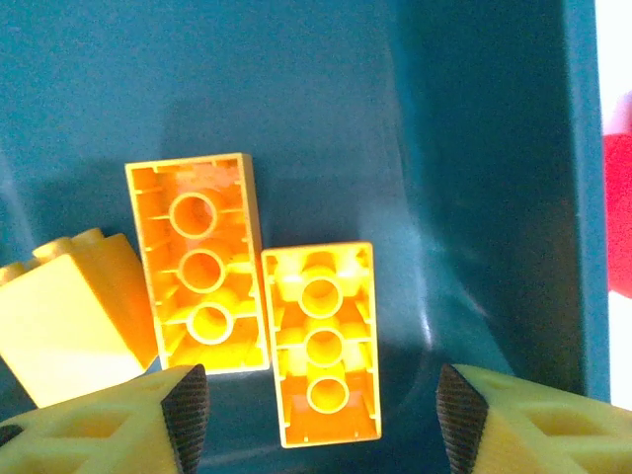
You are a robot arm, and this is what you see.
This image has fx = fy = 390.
**Point to a yellow brick. It may not be in the frame, in which case answer "not visible".**
x=321, y=341

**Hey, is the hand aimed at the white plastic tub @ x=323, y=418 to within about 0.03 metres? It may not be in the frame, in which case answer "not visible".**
not visible

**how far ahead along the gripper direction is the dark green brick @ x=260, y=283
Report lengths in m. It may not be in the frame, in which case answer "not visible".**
not visible

**Any teal tub in view?**
Yes

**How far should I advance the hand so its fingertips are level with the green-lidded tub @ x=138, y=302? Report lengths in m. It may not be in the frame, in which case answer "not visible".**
not visible

